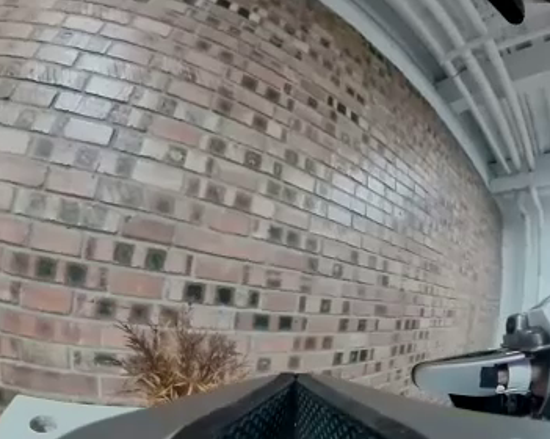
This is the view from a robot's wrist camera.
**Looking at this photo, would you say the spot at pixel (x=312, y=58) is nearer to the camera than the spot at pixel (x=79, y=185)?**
No

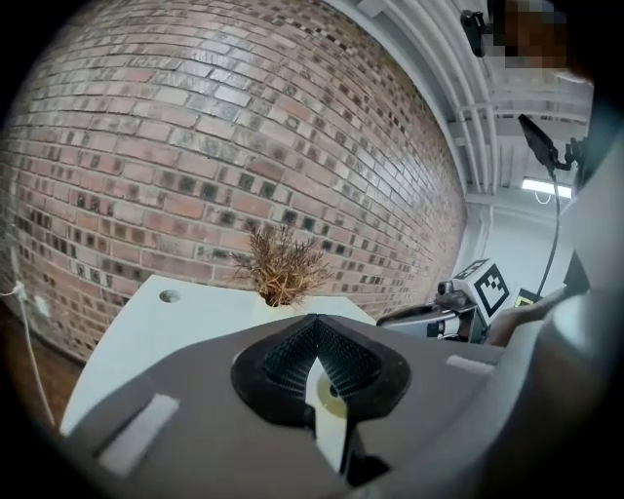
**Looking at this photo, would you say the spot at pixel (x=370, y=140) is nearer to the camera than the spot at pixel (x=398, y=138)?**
Yes

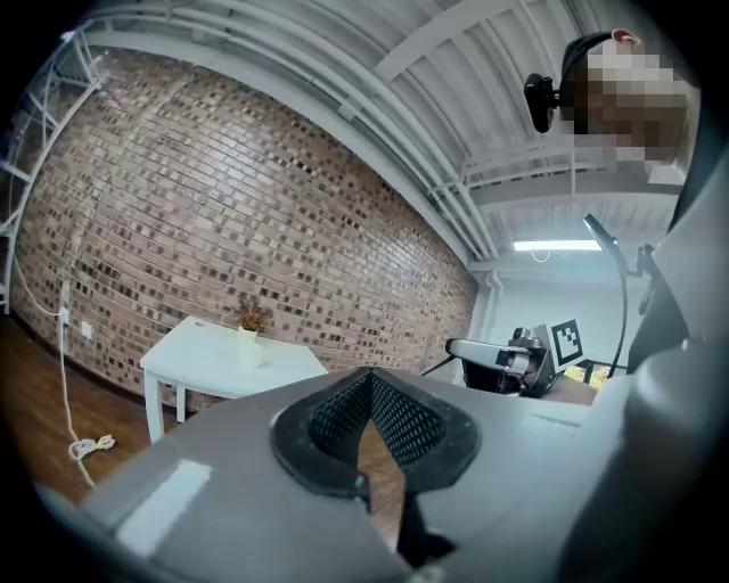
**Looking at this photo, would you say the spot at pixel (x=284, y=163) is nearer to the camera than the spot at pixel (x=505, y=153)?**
Yes

